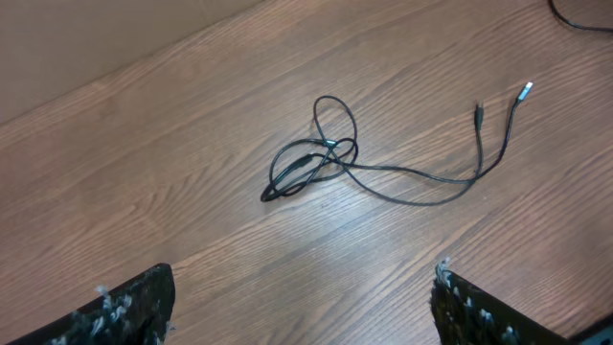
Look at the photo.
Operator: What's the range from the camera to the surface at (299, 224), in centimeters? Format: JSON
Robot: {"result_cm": 50.2}
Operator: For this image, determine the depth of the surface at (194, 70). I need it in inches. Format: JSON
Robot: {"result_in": 22.7}
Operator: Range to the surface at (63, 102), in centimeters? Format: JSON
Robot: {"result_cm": 57.4}
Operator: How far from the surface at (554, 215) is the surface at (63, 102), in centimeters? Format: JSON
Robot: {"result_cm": 87.2}
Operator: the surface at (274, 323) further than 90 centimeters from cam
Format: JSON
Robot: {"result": false}
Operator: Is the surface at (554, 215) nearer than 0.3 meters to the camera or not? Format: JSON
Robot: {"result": false}
